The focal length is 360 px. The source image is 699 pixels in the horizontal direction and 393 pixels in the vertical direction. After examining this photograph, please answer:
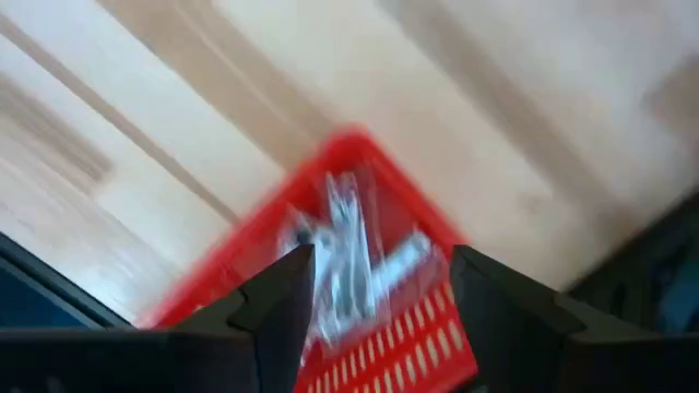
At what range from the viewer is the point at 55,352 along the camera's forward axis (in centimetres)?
3.5

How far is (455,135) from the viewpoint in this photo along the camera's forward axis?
17.2cm

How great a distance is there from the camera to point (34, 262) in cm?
20.4

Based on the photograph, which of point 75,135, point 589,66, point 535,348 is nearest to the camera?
point 535,348

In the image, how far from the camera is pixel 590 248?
184 millimetres

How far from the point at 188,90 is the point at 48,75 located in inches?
2.77

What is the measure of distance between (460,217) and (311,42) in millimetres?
112

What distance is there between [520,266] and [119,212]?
0.22 metres

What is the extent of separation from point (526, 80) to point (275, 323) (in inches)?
6.13

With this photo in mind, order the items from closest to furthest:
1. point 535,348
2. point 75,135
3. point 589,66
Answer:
point 535,348 → point 589,66 → point 75,135

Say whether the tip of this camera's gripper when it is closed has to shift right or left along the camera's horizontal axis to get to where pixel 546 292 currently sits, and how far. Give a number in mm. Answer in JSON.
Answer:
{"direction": "right", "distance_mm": 30}

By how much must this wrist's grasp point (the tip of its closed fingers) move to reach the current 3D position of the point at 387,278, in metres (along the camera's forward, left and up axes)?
(0.073, -0.008, -0.023)

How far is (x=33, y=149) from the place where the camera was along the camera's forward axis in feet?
0.61

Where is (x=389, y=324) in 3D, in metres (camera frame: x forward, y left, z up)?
(0.185, -0.020, -0.066)

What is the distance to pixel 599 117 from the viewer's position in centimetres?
16.6

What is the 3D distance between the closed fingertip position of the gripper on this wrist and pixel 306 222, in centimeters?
7.3

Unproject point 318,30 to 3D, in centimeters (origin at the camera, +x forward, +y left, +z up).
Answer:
(16.1, 1.4, 7.7)

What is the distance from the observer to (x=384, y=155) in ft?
0.57

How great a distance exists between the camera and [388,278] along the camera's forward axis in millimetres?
182

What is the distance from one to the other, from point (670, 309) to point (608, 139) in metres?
0.08

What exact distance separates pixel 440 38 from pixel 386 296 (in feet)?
0.42

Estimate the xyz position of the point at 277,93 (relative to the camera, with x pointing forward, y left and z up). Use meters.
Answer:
(0.170, 0.034, 0.050)

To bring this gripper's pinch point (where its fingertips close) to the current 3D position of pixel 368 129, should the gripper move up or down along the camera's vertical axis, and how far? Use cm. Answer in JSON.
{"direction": "up", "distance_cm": 5.2}

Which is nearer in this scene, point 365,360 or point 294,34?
point 294,34

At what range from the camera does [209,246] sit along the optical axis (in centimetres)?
19.5

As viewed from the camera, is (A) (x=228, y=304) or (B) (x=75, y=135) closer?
(A) (x=228, y=304)
